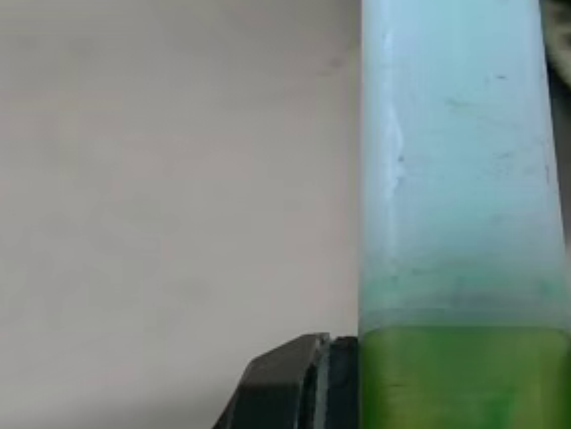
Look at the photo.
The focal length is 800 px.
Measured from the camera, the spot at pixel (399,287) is 8.8cm away.
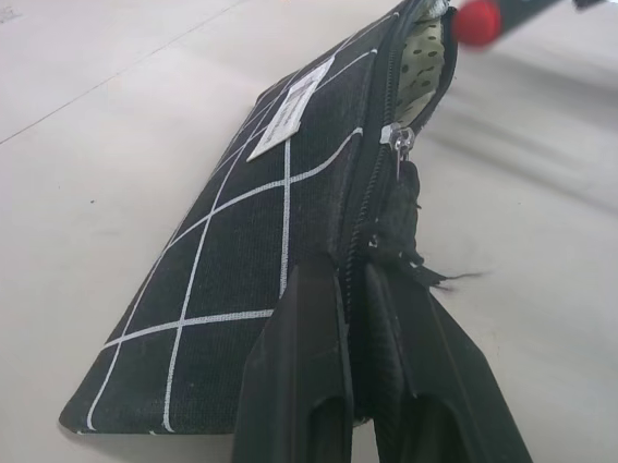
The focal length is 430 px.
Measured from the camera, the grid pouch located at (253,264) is 12.4cm away.
